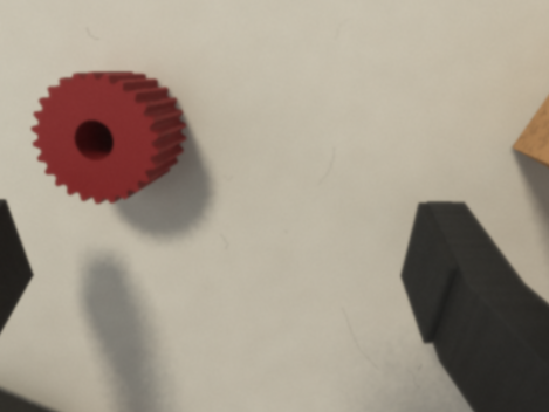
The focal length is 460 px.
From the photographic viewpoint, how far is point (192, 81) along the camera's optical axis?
0.402ft

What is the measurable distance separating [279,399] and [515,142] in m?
0.102

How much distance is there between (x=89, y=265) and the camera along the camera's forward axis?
0.142 meters

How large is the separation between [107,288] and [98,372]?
3.1cm

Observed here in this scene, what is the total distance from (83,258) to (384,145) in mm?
95

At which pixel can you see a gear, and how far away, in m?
[90,141], 0.115 m

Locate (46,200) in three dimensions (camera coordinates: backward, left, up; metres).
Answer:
(-0.138, 0.068, 0.002)

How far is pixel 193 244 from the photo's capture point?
5.36 inches

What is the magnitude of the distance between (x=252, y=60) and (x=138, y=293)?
7.8 centimetres

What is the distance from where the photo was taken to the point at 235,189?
0.130 m

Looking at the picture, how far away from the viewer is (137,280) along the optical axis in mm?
142

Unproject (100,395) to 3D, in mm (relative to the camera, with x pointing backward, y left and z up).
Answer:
(-156, 58, -62)

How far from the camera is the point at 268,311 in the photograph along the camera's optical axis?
14.0 cm

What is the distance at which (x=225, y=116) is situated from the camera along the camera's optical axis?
12.4cm

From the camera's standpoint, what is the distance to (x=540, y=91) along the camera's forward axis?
4.47 inches
